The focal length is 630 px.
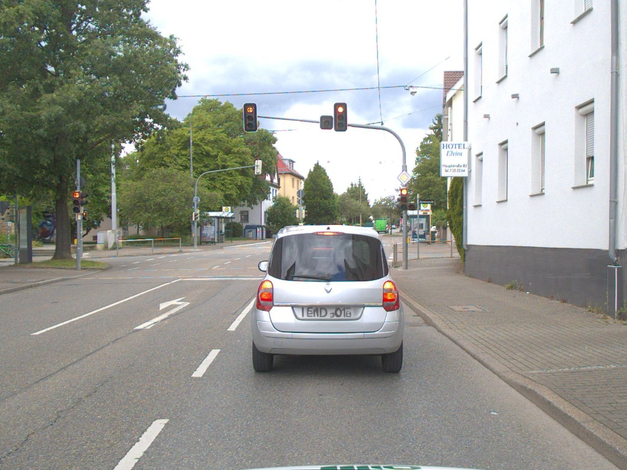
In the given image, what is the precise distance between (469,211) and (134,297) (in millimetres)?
10015

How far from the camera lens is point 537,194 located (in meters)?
13.5

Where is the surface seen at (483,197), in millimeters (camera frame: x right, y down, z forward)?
(4842, -1005, 17828)

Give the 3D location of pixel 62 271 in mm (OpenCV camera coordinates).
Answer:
(-9919, 1375, 25384)

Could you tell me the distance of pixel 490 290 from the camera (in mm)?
14478

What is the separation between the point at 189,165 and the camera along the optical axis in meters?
63.7

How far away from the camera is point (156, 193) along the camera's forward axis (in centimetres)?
5293

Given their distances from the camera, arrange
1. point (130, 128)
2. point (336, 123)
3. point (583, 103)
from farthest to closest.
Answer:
point (130, 128), point (336, 123), point (583, 103)

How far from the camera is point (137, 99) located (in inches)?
1095

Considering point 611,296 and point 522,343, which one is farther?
point 611,296

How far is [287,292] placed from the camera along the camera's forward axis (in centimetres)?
650

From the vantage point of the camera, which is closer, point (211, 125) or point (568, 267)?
point (568, 267)

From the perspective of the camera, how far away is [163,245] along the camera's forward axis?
2071 inches

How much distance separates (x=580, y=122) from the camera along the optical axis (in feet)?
38.0

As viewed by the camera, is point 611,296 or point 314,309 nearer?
point 314,309

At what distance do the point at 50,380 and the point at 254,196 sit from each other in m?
65.7

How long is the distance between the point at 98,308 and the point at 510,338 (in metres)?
8.40

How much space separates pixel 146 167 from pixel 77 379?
204 ft

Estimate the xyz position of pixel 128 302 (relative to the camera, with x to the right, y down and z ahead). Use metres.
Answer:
(-4.07, 1.41, 14.11)

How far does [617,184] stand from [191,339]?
694cm

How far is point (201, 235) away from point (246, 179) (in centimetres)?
1305

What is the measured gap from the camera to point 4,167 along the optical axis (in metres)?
25.2

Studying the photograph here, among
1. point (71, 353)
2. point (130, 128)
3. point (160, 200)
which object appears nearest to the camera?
point (71, 353)
